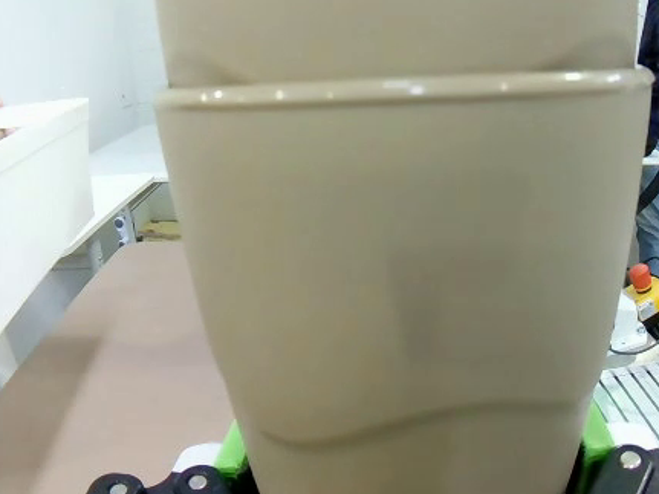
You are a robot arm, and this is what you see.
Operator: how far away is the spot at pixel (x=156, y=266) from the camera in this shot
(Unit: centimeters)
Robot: It's roughly 91.2 centimeters from the lens.
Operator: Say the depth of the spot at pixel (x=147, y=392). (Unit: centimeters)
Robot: 58.0 centimeters.
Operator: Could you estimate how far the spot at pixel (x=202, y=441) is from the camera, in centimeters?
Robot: Estimated at 50.5 centimeters.
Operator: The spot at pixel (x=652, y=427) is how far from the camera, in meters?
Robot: That's 0.642 meters.
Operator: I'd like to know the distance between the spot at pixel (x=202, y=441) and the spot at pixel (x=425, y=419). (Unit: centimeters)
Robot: 48.2 centimeters
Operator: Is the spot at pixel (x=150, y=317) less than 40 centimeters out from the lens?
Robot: No
